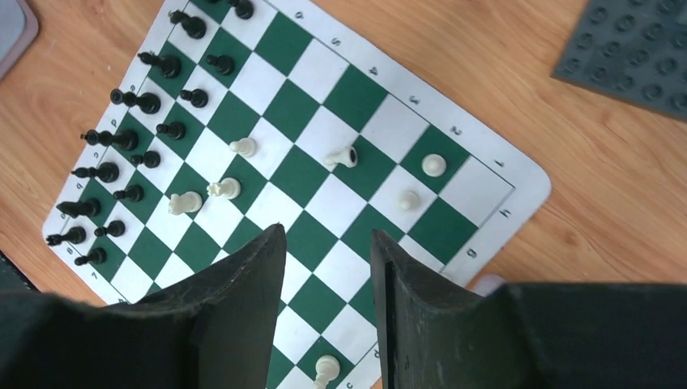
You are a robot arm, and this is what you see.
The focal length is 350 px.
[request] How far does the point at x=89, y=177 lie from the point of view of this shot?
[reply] 32.9 cm
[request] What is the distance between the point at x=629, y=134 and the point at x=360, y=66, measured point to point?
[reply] 18.5 cm
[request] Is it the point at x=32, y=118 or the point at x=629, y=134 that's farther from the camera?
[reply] the point at x=32, y=118
